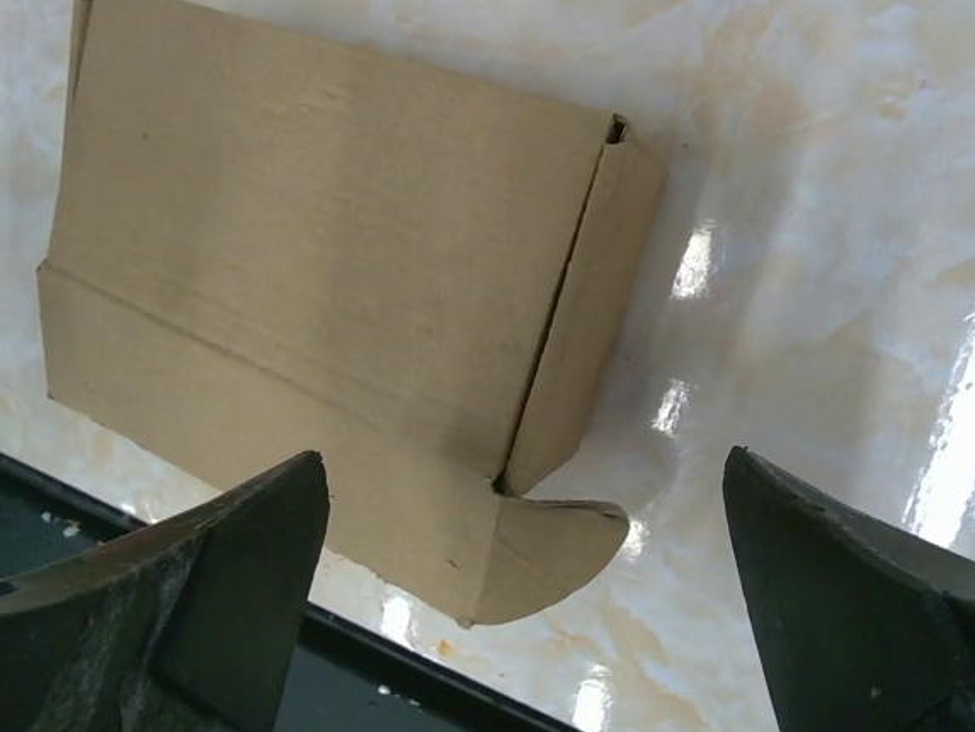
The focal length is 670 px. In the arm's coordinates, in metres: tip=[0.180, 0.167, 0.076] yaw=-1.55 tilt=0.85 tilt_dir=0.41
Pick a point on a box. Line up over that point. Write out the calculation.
Box: pixel (349, 252)
Where the gripper would land: (614, 416)
Error right in the image ≈ -0.055 m
Error up in the image ≈ 0.048 m
Image right, in the arm's axes = (cos(yaw), sin(yaw)) = (cos(-1.55), sin(-1.55)) = (0.021, -1.000)
Image up, in the arm's axes = (-sin(yaw), cos(yaw)) = (1.000, 0.021)
Move = error right × image right + error up × image up = -0.055 × (0.021, -1.000) + 0.048 × (1.000, 0.021) = (0.047, 0.056) m
New position = tip + move = (0.180, 0.167) + (0.047, 0.056) = (0.227, 0.223) m
Distance to move = √(0.047² + 0.056²) = 0.073 m
Lined up before moving (within 0.02 m)? 0.073 ≥ 0.02, so no
